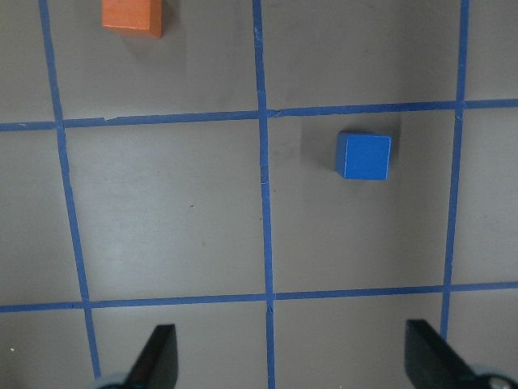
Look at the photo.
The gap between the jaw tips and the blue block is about 29.1 cm.
